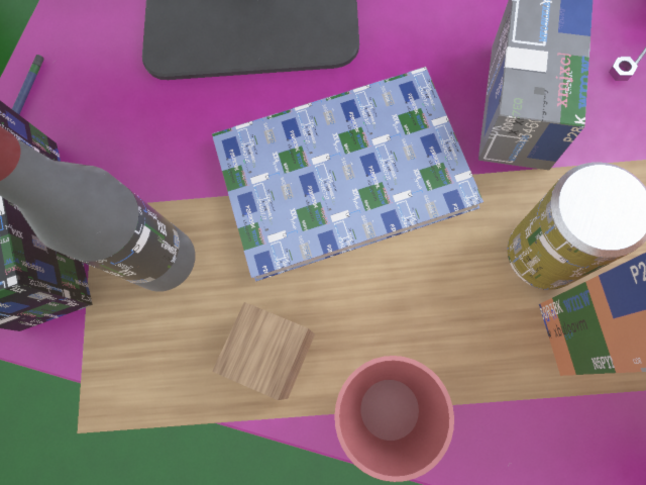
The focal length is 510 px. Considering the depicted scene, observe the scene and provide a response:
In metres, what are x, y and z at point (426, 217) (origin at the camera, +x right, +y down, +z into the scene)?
(0.091, -0.022, 0.436)

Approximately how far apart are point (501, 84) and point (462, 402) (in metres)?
0.260

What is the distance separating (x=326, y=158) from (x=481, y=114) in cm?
15.6

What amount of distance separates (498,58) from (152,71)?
332 millimetres

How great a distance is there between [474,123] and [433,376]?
0.856 ft

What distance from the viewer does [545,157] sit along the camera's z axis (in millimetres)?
432

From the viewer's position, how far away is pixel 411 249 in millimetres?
447

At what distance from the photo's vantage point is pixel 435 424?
347 millimetres

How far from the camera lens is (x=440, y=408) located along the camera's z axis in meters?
0.337

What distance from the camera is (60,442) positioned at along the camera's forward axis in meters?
1.043

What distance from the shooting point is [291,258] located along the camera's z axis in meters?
0.438

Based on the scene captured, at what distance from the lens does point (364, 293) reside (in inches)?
17.34

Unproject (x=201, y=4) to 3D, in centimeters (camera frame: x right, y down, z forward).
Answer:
(-12.5, -24.5, 52.9)

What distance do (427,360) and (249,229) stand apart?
0.190 meters

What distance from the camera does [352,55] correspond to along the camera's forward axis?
0.497 m

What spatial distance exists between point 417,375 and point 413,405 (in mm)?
70

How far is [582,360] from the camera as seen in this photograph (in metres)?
0.356

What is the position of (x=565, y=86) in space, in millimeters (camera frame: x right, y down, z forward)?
(190, -122, 386)
